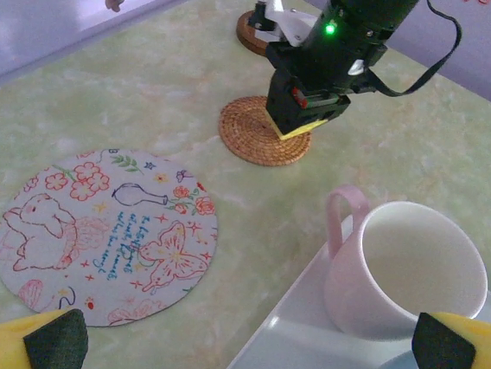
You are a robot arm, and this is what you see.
For the pink handle versus the white cup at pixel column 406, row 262 in the camera frame, the vertical direction is up.
Looking at the pink handle, you'd find the gripper off to the left in this shot.
To come in line with the gripper, the white cup has to travel across the image to the left.
